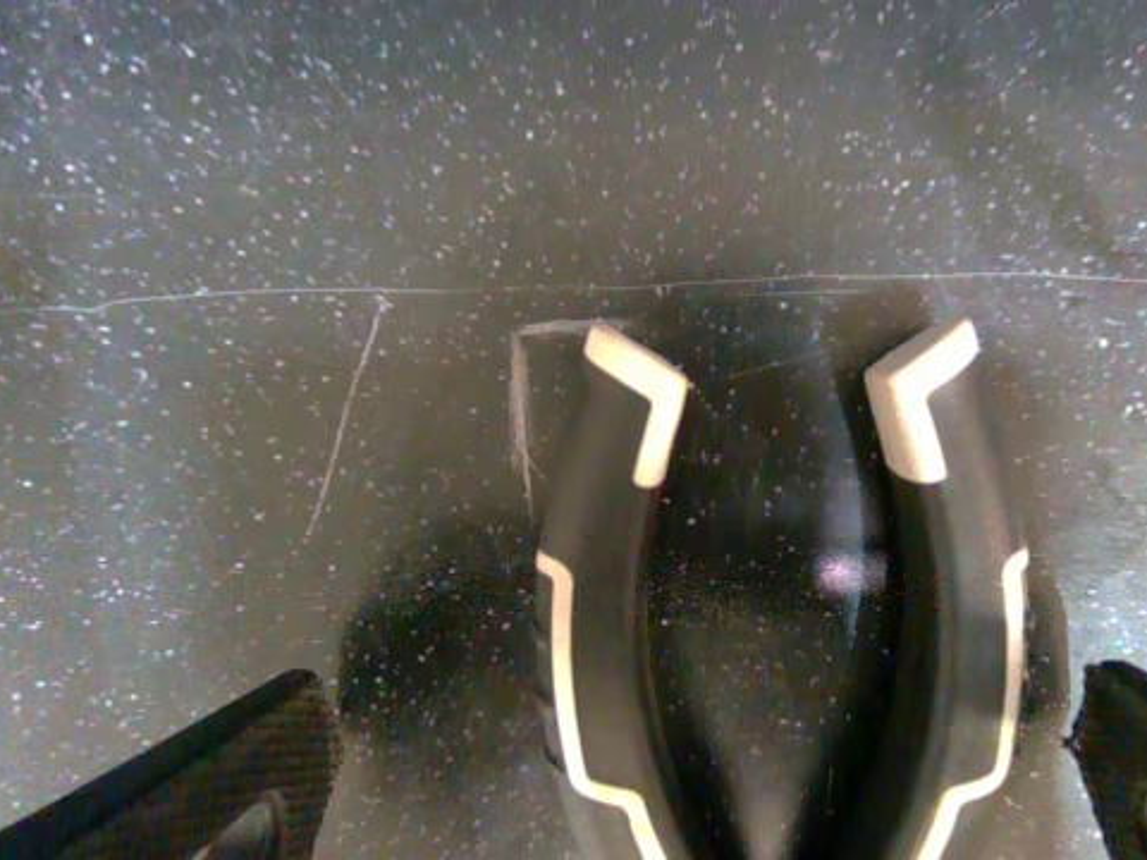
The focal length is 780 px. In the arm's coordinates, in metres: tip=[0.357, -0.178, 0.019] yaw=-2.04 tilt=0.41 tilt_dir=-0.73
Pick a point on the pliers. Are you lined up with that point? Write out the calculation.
Pliers: pixel (957, 684)
Spot straight below the gripper: (688, 707)
Offset right in the picture ≈ 0.029 m
Offset up in the picture ≈ 0.010 m
Picture right, in the arm's axes = (cos(yaw), sin(yaw)) = (cos(-2.04), sin(-2.04)) = (-0.452, -0.892)
Picture up, in the arm's axes = (-sin(yaw), cos(yaw)) = (0.892, -0.452)
Move = offset right × picture right + offset up × picture up = 0.029 × (-0.452, -0.892) + 0.010 × (0.892, -0.452) = (-0.004, -0.030) m
New position = tip + move = (0.357, -0.178) + (-0.004, -0.030) = (0.353, -0.208) m
Length of the move = √((-0.004)² + (-0.030)²) = 0.030 m
Lined up (within 0.02 m)? 0.030 ≥ 0.02, so no
